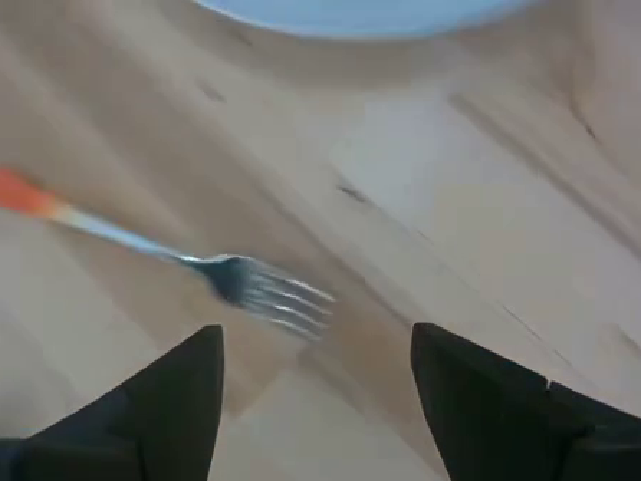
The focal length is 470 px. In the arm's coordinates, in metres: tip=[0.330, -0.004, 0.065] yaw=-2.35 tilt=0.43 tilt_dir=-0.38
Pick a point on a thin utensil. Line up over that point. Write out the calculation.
Thin utensil: at (249, 282)
Where the gripper would land: (335, 313)
Gap right in the picture: about -0.036 m
Gap up in the picture: about 0.012 m
Picture right, in the arm's axes = (cos(yaw), sin(yaw)) = (cos(-2.35), sin(-2.35)) = (-0.703, -0.711)
Picture up, in the arm's axes = (-sin(yaw), cos(yaw)) = (0.711, -0.703)
Move = gap right * picture right + gap up * picture up = -0.036 * (-0.703, -0.711) + 0.012 * (0.711, -0.703) = (0.034, 0.017) m
Goal = tip + move = (0.330, -0.004) + (0.034, 0.017) = (0.364, 0.013) m
Length of the move = sqrt(0.034^2 + 0.017^2) = 0.038 m
Already lined up (within 0.02 m)? 0.038 >= 0.02, so no
